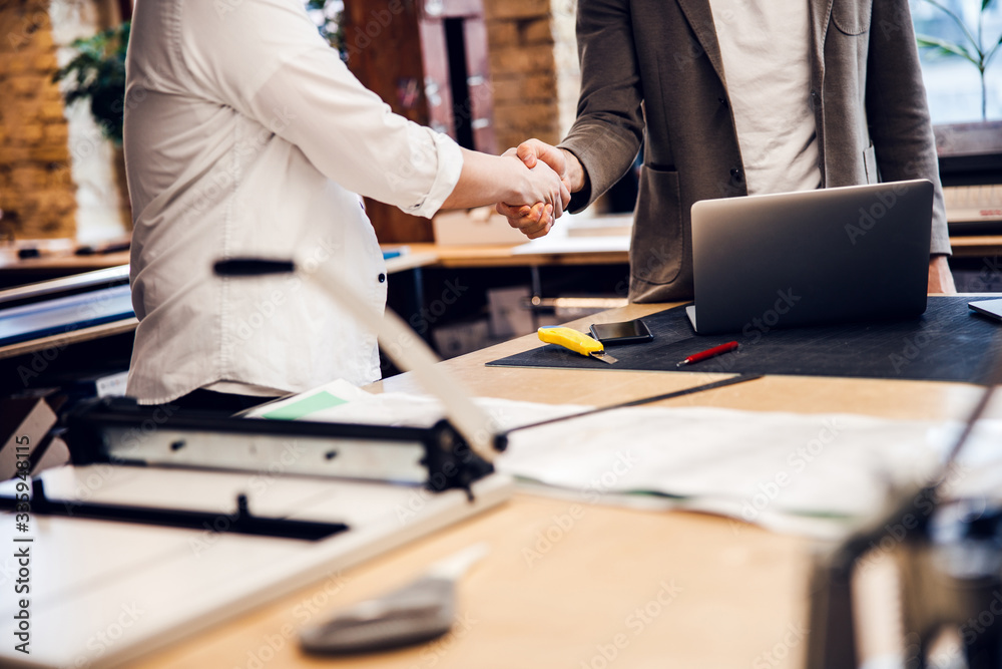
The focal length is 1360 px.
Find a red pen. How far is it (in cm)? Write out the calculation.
Pixel: (708, 353)
Endpoints: (675, 365), (736, 343)
Size in the image = sqrt((736 - 675)^2 + (365 - 343)^2) = 65 px
True size: about 8.1 cm
Distance from the camera = focal length * true size / size in the image = 1360 * 8.1 / 65 = 169.5 cm
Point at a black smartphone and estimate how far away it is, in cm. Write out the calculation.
Pixel: (621, 332)
Endpoints: (591, 332), (653, 335)
Size in the image = sqrt((653 - 591)^2 + (335 - 332)^2) = 62 px
True size: about 8.5 cm
Distance from the camera = focal length * true size / size in the image = 1360 * 8.5 / 62 = 186.5 cm
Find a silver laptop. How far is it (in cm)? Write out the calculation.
Pixel: (811, 258)
Endpoints: (694, 274), (927, 240)
Size in the image = sqrt((927 - 694)^2 + (274 - 240)^2) = 235 px
True size: about 30.8 cm
Distance from the camera = focal length * true size / size in the image = 1360 * 30.8 / 235 = 178.2 cm
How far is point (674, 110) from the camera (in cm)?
222.4
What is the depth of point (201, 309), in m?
1.799
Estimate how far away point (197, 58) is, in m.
1.731
